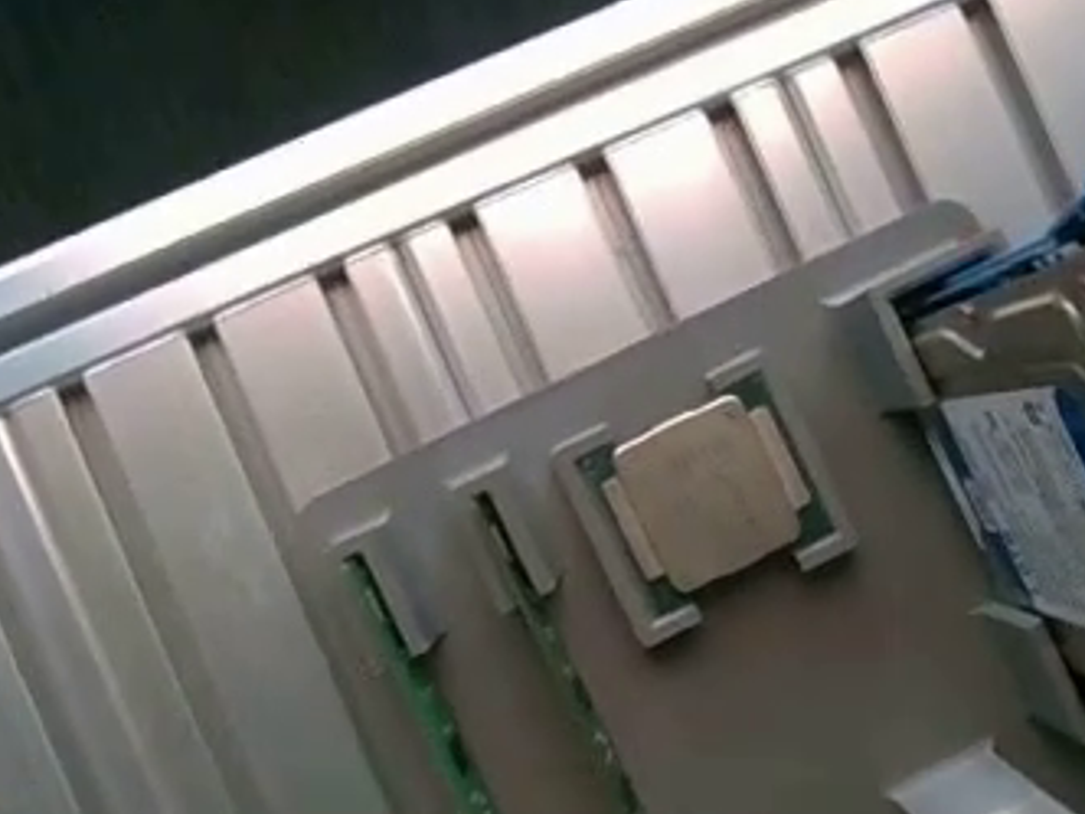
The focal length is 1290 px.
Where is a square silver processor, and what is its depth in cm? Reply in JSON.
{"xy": [707, 491], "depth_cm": 34.2}
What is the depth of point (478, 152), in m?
0.366
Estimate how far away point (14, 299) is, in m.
0.359
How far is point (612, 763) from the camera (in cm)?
34.1
